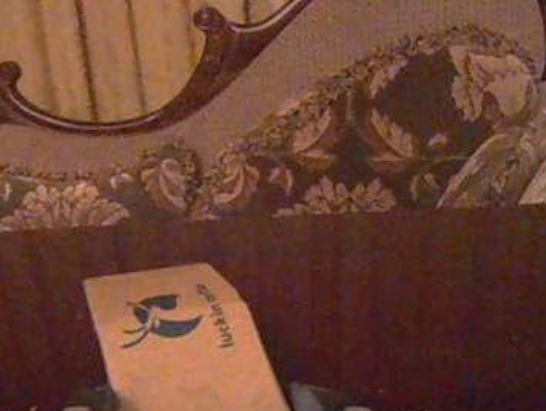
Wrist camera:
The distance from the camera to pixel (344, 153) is 1.33 m.
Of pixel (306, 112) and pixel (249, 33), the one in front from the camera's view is pixel (306, 112).
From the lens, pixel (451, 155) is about 1.30 m away.
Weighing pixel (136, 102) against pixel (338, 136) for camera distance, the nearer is pixel (338, 136).
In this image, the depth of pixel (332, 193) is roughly 1.32 m.
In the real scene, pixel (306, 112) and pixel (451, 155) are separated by 0.31 m, point to point.
